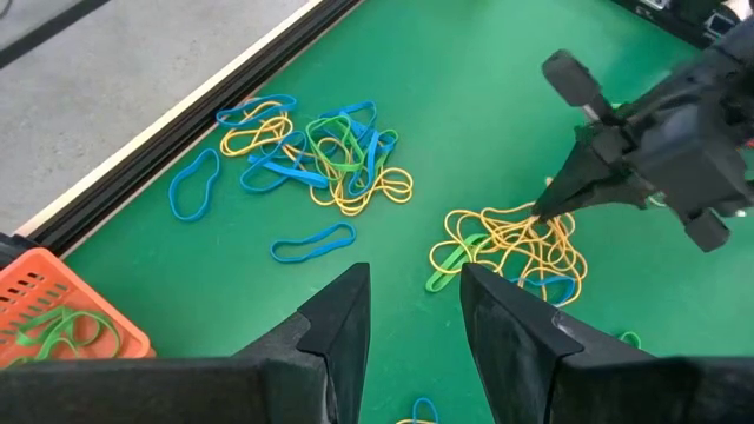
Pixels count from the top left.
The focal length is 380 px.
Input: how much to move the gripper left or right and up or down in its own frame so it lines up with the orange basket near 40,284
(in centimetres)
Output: Move the gripper 25.8 centimetres to the left and 8.5 centimetres down.
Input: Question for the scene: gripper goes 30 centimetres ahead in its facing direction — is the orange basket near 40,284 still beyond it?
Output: no
